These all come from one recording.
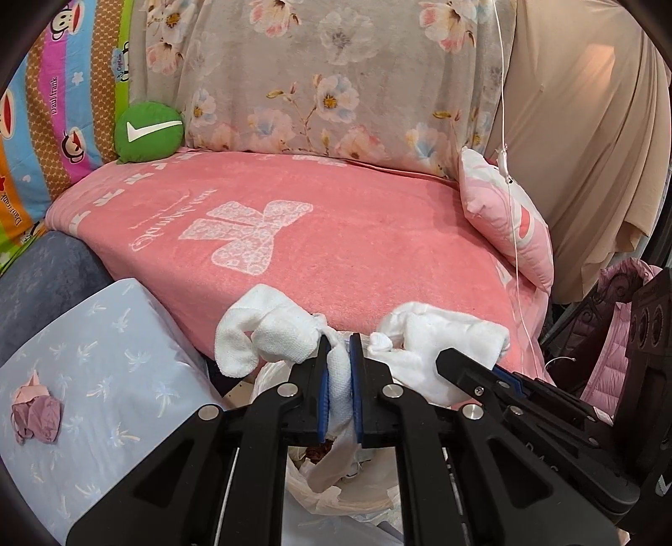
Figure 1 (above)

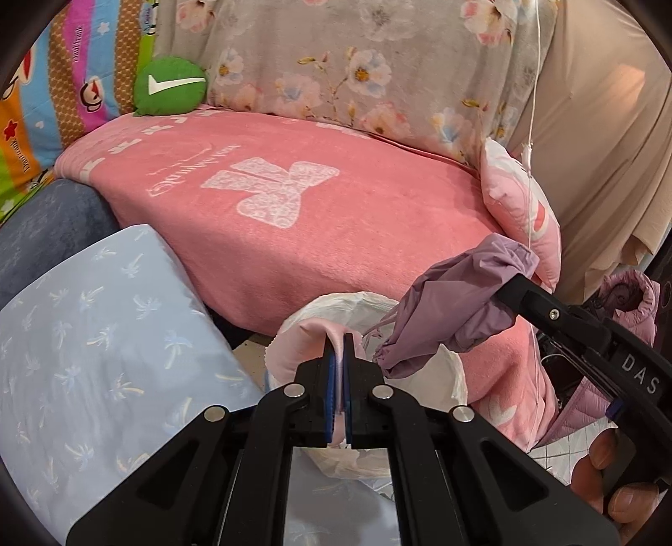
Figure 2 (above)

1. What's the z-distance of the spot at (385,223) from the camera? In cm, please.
46.3
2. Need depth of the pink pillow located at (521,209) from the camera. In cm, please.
48.6
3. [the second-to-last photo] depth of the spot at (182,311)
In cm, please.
42.6
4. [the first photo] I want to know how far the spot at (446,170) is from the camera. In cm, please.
80.6
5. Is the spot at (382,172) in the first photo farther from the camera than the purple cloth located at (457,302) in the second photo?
yes
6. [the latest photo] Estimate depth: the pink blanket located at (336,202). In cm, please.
47.4
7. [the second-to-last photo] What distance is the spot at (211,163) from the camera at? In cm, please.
76.4
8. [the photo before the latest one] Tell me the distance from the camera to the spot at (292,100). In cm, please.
73.5
